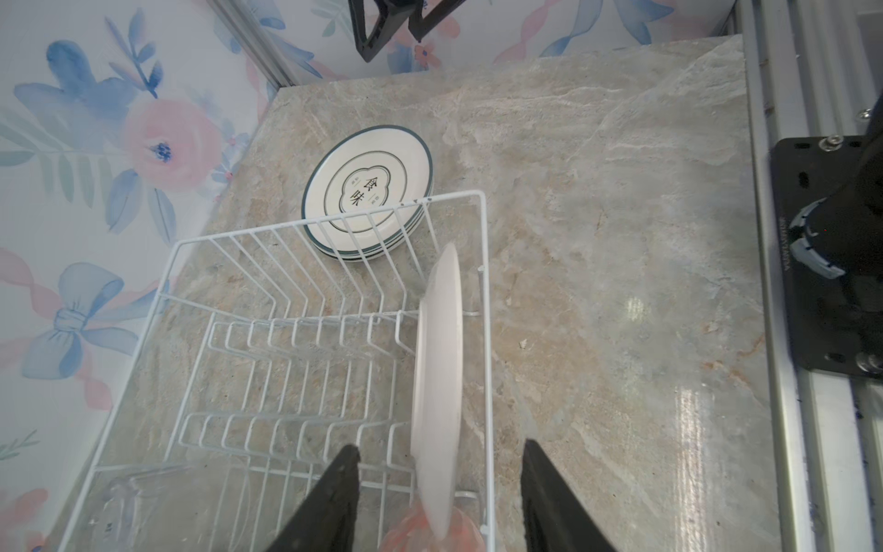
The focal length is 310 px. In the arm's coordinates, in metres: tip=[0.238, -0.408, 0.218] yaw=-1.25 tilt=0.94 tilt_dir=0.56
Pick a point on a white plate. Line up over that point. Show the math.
White plate: pixel (433, 411)
Spot straight below the gripper: (506, 444)
Offset right in the image ~ -0.013 m
Offset up in the image ~ 0.017 m
Image right, in the arm's axes = (cos(yaw), sin(yaw)) = (cos(-1.25), sin(-1.25)) = (0.315, -0.949)
Image up, in the arm's axes = (-sin(yaw), cos(yaw)) = (0.949, 0.315)
Move = offset right * image right + offset up * image up = -0.013 * (0.315, -0.949) + 0.017 * (0.949, 0.315) = (0.012, 0.018) m
New position = tip + move = (0.238, -0.408) + (0.012, 0.018) = (0.250, -0.390) m
Distance to move = sqrt(0.012**2 + 0.018**2) = 0.022 m
Lined up before moving (within 0.02 m)? 0.022 >= 0.02, so no
